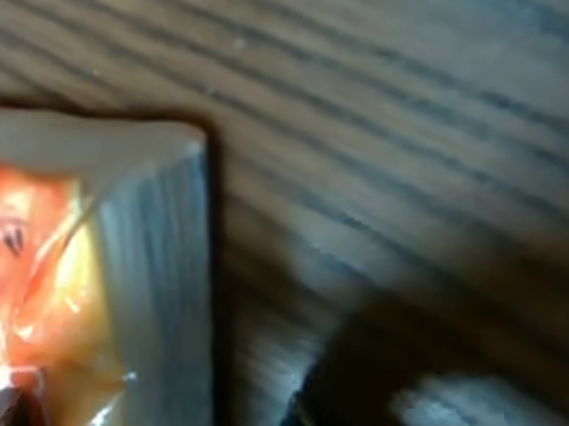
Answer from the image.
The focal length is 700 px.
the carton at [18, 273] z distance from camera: 8 centimetres
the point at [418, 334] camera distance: 9 centimetres
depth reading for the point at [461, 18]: 8 centimetres
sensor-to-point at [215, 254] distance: 10 centimetres
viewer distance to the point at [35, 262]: 8 centimetres
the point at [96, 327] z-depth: 8 centimetres
